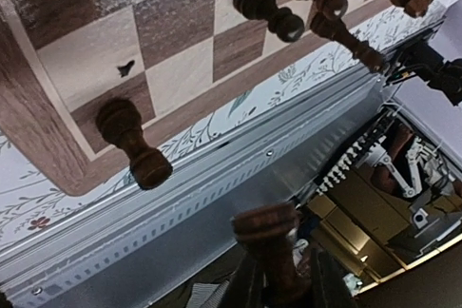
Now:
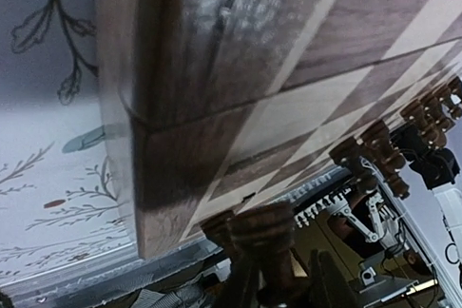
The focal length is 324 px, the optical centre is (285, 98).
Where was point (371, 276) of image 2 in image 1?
[423, 217]
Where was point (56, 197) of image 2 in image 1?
out of view
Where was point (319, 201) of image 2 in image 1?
[349, 149]
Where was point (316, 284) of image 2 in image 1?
on the gripper
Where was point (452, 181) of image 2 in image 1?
out of view
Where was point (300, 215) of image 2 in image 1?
[335, 170]
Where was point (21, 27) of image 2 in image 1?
out of view
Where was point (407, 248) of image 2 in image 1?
[452, 179]
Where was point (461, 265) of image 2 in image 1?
out of view
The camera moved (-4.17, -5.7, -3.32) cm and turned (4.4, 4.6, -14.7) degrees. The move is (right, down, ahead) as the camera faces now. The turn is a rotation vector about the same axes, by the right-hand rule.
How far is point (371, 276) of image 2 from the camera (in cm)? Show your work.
In image 1: (423, 217)
Lens distortion: too large to triangulate
Depth by eye ≈ 95.2 cm
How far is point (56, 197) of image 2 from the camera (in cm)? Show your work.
In image 1: out of view, so can't triangulate
Depth by eye ≈ 9.0 cm
